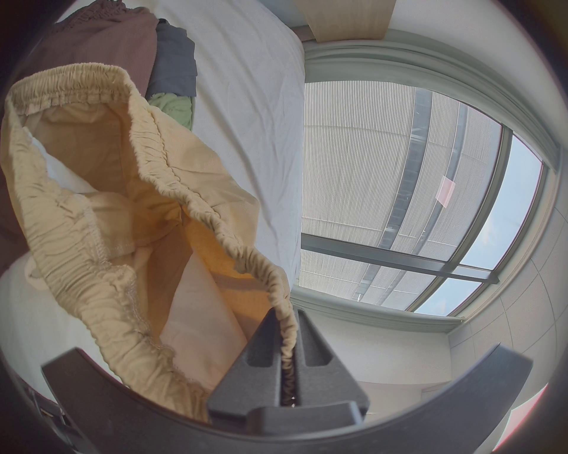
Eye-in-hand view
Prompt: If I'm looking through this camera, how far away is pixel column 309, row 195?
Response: 1324 millimetres.

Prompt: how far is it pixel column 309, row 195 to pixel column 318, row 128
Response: 556 millimetres.

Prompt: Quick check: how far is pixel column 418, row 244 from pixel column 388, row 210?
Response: 497 millimetres.

